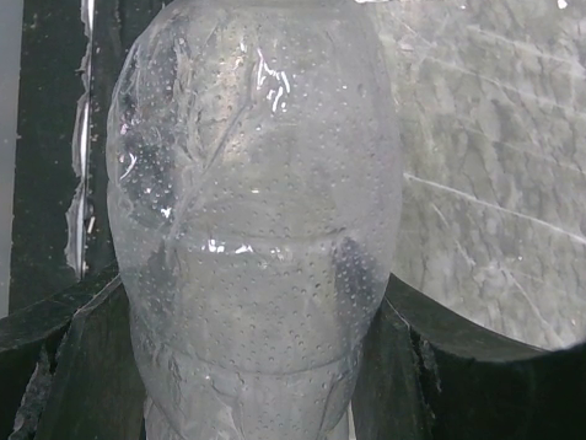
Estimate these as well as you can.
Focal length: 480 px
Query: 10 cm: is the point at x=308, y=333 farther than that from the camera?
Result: Nope
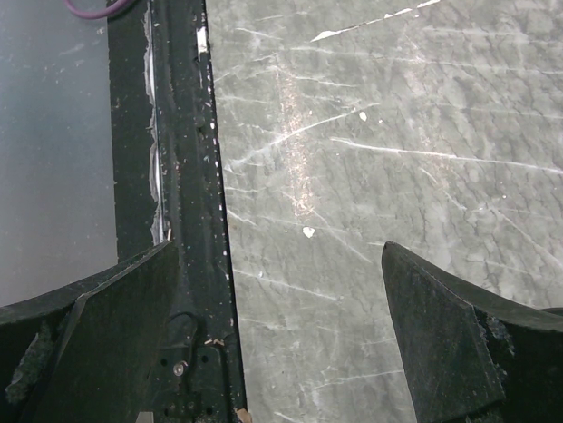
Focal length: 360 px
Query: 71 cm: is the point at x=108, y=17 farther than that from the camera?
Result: Nope
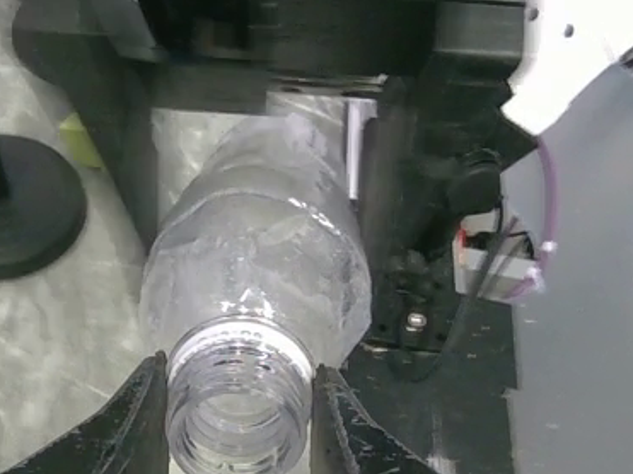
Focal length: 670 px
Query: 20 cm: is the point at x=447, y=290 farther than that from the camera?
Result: Yep
